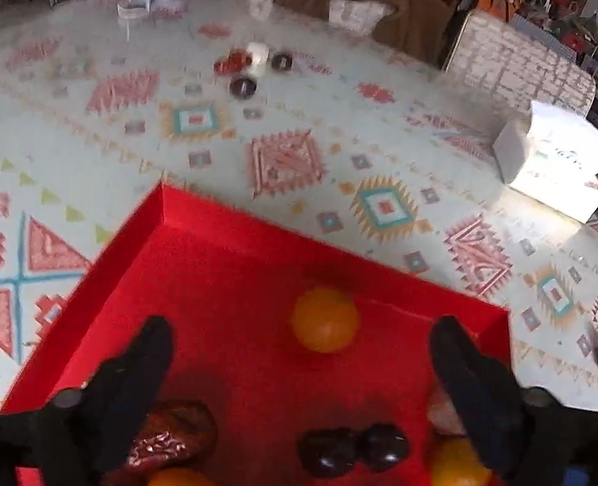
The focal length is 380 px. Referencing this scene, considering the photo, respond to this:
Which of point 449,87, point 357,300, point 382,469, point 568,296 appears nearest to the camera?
point 382,469

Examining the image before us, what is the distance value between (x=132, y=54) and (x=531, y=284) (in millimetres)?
480

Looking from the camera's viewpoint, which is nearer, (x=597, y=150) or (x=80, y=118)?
(x=80, y=118)

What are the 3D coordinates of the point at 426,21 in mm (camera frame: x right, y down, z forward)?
(285, -488, 694)

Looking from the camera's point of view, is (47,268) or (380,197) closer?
(47,268)

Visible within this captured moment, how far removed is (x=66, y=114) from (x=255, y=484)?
12.62 inches

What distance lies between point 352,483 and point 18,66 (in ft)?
1.643

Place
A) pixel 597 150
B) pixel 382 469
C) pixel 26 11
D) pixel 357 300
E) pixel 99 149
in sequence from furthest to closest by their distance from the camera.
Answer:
pixel 26 11, pixel 597 150, pixel 99 149, pixel 357 300, pixel 382 469

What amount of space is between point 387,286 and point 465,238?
0.122 meters

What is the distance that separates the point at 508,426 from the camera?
0.066 meters

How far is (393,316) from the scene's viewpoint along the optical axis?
22.5cm

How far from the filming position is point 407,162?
1.137 ft

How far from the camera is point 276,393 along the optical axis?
179 millimetres

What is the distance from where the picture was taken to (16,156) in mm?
232

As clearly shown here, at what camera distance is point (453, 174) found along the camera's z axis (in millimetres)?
356

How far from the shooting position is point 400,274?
0.207m

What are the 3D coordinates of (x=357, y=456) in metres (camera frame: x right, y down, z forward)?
(0.027, 0.099, 0.152)

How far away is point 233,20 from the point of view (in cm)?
49.7

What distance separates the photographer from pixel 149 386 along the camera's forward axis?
8.6 centimetres

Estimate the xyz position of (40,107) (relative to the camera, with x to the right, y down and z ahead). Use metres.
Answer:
(-0.244, -0.122, 0.275)

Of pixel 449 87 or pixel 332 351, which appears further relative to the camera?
pixel 449 87

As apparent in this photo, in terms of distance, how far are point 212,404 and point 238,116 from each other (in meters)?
0.252

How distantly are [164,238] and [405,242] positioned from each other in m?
0.172
